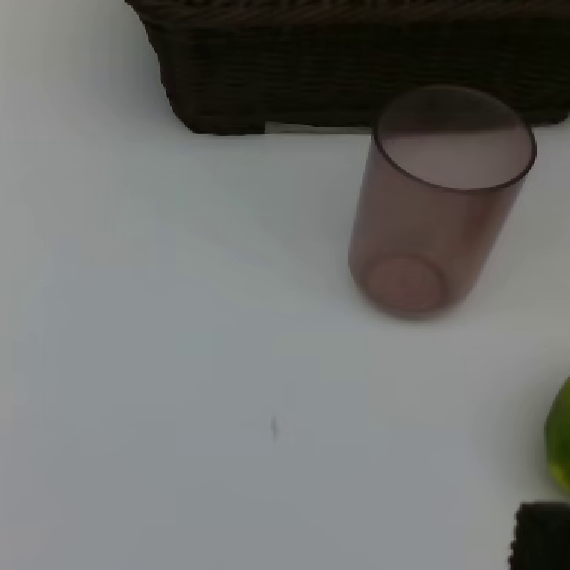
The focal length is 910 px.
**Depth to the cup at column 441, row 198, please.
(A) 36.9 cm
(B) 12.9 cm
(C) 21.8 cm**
A

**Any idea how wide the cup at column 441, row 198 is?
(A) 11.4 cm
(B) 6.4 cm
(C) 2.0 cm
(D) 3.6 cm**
B

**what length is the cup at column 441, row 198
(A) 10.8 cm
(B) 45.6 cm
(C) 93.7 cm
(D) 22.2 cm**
A

